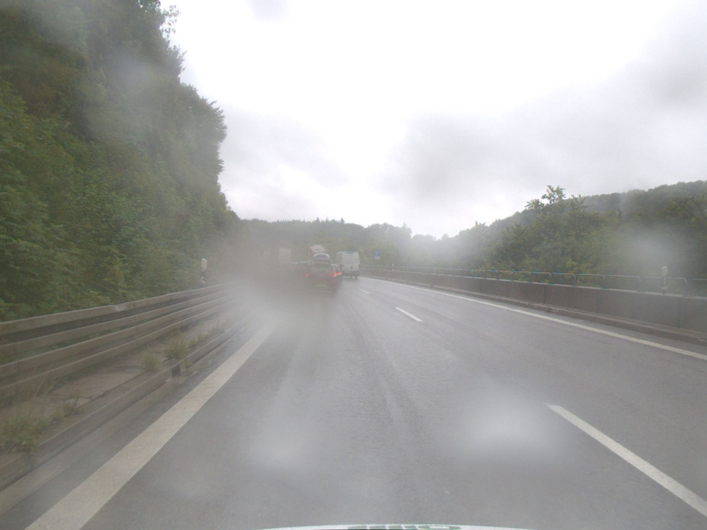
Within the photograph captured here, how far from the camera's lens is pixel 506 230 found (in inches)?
2230

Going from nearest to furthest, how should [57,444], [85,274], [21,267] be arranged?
[57,444] → [21,267] → [85,274]

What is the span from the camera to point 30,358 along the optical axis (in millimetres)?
7404

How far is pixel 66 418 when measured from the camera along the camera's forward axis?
6.34 metres

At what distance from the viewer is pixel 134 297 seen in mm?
12412

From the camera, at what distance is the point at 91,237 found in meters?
12.9

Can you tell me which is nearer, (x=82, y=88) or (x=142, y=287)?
(x=142, y=287)

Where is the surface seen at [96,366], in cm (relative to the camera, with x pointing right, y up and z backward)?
(-323, -122, -901)

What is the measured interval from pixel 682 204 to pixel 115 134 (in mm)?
27615

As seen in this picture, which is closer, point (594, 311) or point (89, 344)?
point (89, 344)

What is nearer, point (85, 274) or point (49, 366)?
point (49, 366)

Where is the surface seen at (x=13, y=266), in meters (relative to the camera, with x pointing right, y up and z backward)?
(-4.12, -0.02, -8.74)

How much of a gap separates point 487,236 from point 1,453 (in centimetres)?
7106

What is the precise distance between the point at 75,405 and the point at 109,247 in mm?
8937

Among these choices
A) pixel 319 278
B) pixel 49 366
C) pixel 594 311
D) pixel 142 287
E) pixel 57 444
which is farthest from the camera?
pixel 319 278

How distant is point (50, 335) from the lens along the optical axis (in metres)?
7.37

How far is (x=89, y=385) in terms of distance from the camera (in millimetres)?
8070

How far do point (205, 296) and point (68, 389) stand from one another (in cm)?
881

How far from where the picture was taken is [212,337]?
1384 cm

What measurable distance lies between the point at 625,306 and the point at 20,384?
1668 centimetres

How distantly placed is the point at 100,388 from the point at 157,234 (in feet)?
37.0

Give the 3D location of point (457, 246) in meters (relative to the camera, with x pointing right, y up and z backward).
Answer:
(10.81, 1.84, -73.77)

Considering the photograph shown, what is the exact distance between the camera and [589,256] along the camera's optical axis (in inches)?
1528
